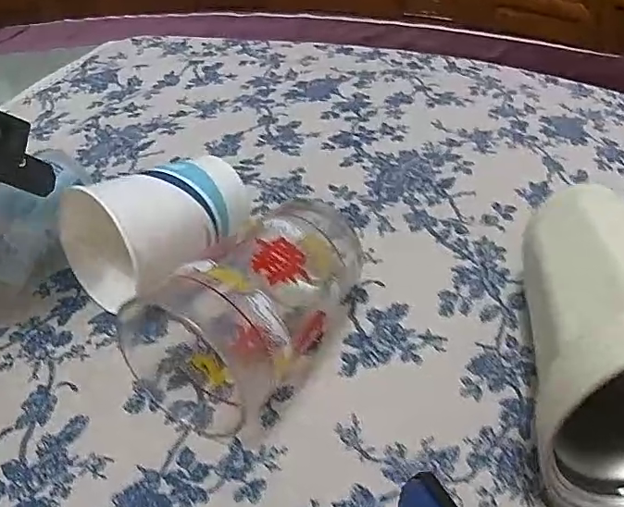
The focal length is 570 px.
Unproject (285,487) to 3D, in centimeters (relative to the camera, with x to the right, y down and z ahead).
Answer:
(-0.8, 8.9, 20.7)

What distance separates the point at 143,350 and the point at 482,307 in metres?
0.174

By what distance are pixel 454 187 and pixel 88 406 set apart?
273 mm

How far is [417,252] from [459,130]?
6.96 inches

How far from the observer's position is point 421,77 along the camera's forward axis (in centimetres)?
55.4

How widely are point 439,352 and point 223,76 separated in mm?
402

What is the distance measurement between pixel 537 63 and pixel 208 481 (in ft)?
3.267

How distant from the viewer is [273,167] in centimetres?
39.9

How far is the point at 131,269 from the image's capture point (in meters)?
0.273

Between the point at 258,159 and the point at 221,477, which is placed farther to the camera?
the point at 258,159

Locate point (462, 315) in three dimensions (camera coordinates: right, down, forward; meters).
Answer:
(0.077, 0.030, 0.284)

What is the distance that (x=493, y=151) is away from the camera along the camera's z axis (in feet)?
1.410

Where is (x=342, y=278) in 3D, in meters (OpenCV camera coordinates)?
(0.014, 0.011, 0.256)

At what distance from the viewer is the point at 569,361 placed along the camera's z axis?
178 mm

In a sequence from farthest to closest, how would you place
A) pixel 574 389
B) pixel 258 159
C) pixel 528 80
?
1. pixel 528 80
2. pixel 258 159
3. pixel 574 389

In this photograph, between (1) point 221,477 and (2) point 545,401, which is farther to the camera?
(1) point 221,477

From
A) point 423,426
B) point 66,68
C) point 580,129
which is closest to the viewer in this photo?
point 423,426

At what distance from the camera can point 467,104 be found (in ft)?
1.647

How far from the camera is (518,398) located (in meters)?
0.242

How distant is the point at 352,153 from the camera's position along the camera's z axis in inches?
16.64

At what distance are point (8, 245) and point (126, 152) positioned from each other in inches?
6.12

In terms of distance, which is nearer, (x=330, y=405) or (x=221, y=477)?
(x=221, y=477)

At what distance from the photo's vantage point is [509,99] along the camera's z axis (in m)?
0.519
